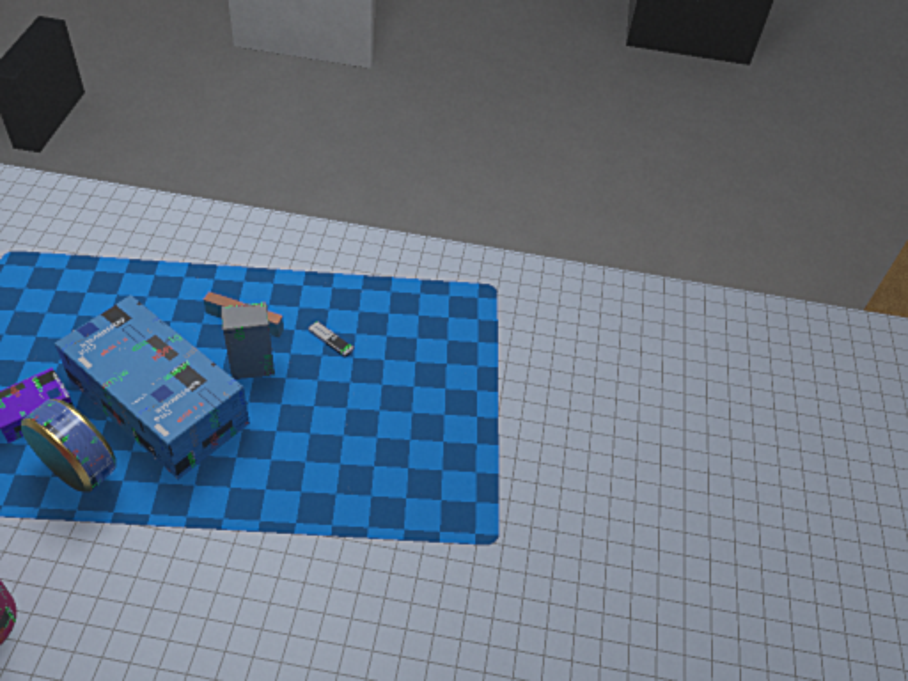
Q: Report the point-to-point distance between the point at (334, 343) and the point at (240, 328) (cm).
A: 12 cm
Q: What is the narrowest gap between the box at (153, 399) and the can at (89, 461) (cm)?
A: 3 cm
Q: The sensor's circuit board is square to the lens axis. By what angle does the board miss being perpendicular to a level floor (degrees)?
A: 50°
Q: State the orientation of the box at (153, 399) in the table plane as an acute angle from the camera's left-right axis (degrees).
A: 40°
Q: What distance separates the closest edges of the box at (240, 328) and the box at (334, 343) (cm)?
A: 5 cm
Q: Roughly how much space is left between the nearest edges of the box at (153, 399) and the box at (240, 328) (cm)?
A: 2 cm
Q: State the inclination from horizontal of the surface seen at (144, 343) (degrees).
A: 0°
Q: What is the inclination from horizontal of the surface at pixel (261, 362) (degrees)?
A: 90°
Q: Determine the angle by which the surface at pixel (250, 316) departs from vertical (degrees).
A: 89°
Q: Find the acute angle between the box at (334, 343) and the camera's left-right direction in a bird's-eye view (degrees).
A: 39°
